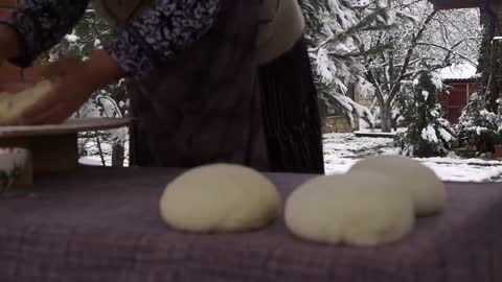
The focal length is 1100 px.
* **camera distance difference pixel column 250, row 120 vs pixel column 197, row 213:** 41 centimeters.
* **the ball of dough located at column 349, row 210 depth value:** 144 centimeters.
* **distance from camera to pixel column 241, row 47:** 189 centimeters.
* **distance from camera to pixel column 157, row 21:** 176 centimeters.
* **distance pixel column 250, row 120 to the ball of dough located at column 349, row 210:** 49 centimeters.
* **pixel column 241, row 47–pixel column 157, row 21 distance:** 19 centimeters.
